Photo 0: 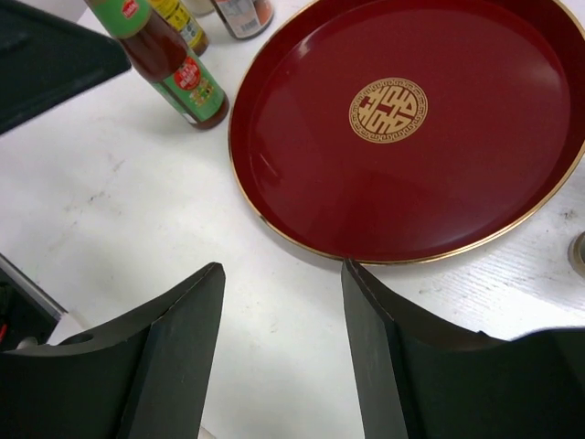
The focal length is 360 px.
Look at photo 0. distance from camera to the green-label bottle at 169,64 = 0.32 metres
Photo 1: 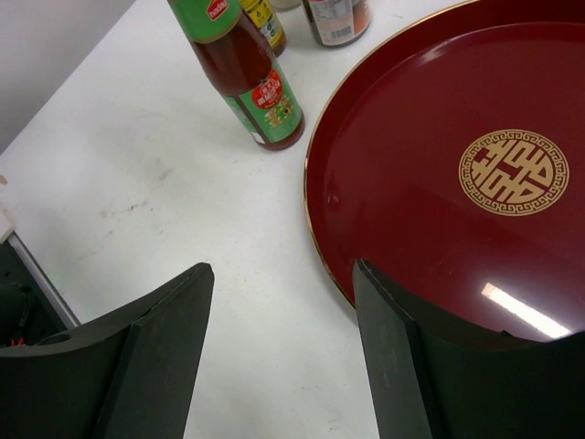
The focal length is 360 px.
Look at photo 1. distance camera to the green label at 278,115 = 0.30 metres
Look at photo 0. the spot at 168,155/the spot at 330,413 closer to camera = The spot at 330,413
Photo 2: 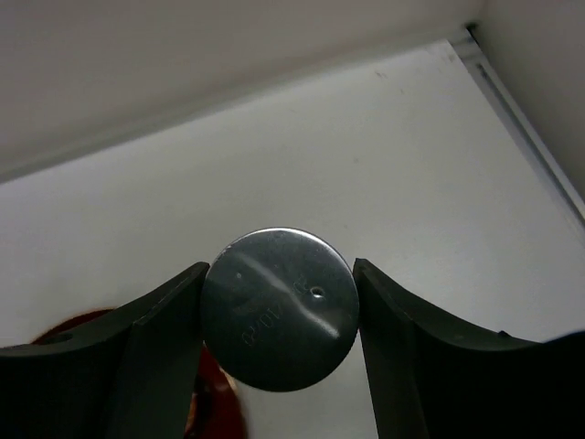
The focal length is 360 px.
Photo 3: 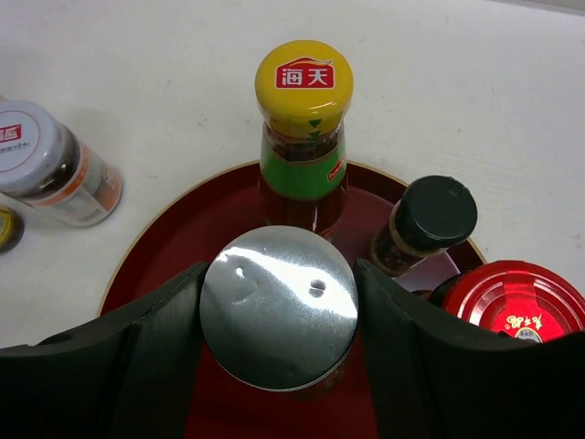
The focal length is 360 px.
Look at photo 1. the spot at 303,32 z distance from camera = 0.39 metres
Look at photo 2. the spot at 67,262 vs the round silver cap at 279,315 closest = The round silver cap at 279,315
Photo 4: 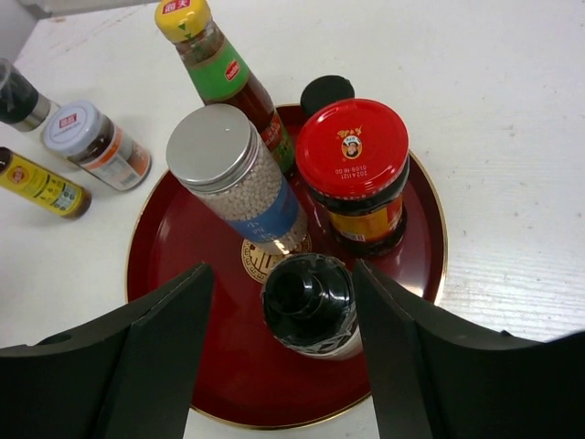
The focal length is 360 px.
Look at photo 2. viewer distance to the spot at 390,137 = 0.45 metres
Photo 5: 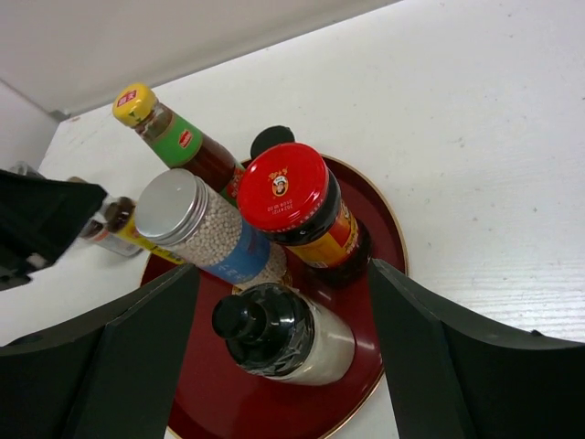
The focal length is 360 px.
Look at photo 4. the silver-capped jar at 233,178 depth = 0.21 metres
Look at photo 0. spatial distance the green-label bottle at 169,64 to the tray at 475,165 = 0.28 metres
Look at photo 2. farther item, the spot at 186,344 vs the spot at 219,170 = The spot at 219,170
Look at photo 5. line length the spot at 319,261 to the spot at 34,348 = 0.23 metres
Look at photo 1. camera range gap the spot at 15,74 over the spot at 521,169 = 0.26 metres
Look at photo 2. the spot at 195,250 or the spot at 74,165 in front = The spot at 195,250
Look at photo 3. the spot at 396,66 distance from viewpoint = 0.35 metres
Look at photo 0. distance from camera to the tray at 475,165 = 0.28 metres
